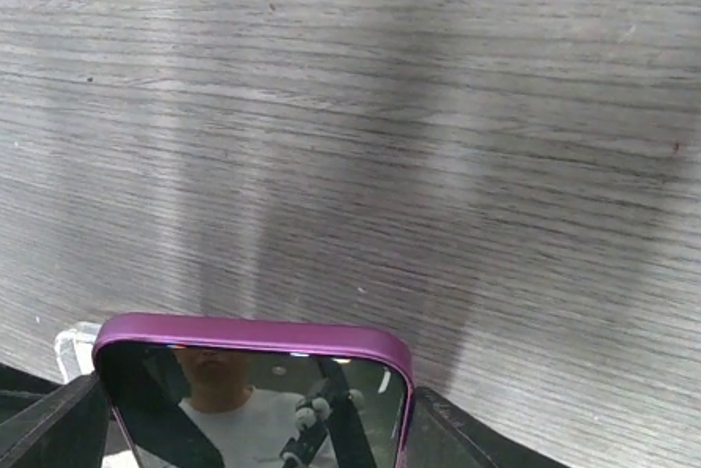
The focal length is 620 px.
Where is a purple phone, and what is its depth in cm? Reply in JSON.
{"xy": [265, 429], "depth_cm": 14.3}
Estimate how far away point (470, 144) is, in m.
0.146
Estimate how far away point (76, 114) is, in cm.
20.9
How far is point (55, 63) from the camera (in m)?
0.204
